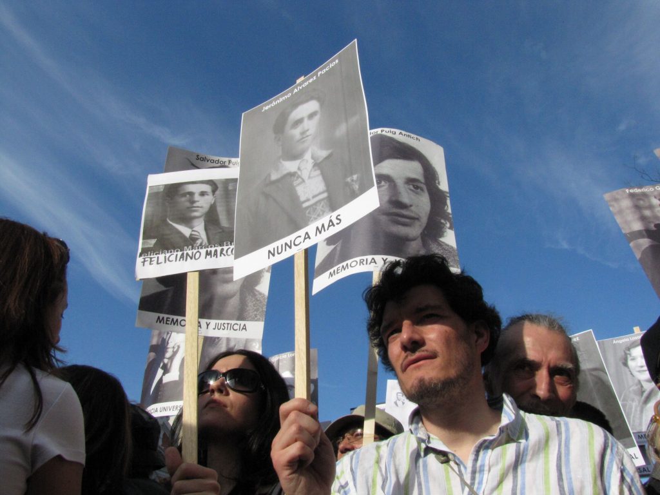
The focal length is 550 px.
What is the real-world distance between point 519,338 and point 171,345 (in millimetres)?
3930

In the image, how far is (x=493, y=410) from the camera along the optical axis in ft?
6.66

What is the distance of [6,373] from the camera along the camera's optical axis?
4.51 ft

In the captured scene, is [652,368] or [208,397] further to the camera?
[208,397]

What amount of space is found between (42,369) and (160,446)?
117 centimetres

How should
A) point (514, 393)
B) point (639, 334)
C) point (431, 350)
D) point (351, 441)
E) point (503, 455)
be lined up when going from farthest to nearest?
point (639, 334), point (351, 441), point (514, 393), point (431, 350), point (503, 455)

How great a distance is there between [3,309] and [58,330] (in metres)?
0.22

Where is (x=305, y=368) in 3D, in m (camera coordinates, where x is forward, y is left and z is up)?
(1.93, 0.09, -0.43)

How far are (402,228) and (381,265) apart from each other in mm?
512

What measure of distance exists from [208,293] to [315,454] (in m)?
2.99

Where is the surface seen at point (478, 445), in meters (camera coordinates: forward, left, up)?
(1.78, -0.48, -0.64)

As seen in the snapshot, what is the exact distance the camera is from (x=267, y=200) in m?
2.81

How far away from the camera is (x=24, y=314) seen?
146 centimetres

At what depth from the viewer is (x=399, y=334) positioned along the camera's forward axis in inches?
85.5

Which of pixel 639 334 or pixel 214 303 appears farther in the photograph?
pixel 639 334

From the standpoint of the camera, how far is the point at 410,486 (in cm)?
179

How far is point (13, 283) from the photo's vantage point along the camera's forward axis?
57.8 inches

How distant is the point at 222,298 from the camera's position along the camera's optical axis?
4461 millimetres

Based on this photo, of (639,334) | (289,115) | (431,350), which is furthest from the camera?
(639,334)

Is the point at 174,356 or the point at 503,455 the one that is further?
the point at 174,356

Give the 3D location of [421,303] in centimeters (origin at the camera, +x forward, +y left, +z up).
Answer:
(228, -38, -24)

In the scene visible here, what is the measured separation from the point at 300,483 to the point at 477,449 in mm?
605

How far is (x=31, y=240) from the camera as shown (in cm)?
157
